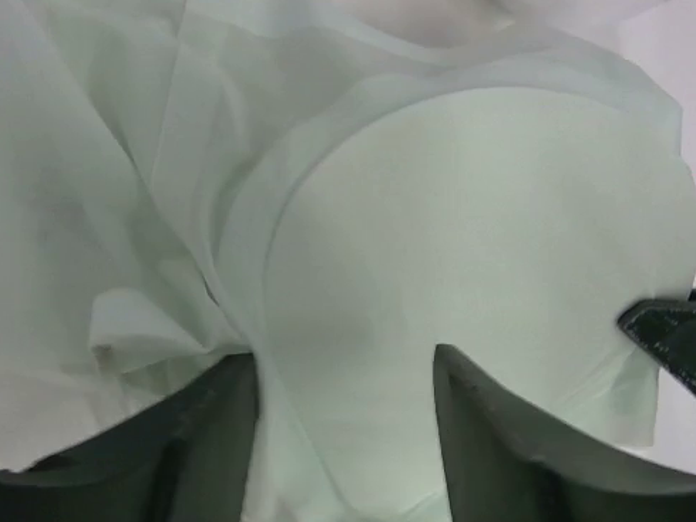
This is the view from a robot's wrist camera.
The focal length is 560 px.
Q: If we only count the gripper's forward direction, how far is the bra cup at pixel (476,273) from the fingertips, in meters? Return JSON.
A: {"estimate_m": 0.021}
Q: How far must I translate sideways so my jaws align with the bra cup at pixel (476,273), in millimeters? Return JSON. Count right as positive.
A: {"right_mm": 36}
